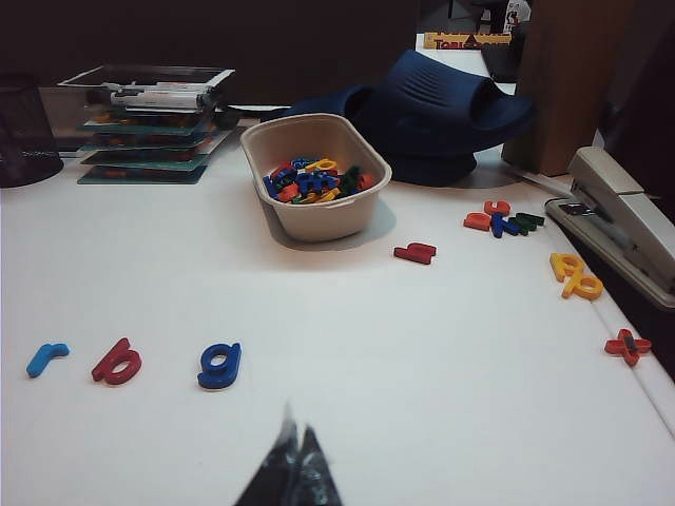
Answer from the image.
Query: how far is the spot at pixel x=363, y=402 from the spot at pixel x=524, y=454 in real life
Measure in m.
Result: 0.087 m
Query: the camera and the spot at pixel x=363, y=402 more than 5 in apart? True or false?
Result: True
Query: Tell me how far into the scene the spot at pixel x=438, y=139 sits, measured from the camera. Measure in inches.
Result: 18.7 in
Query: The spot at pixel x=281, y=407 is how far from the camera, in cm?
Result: 26.9 cm
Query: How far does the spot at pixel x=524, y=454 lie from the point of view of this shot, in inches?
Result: 9.6 in
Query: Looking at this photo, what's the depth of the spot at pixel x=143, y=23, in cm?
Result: 62.1 cm
